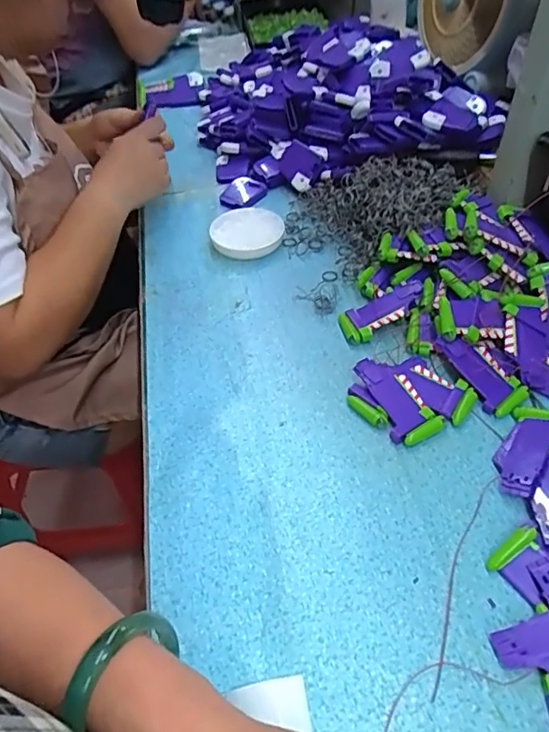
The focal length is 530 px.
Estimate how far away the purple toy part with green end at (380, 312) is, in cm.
54.4
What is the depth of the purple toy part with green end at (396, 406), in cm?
47.3
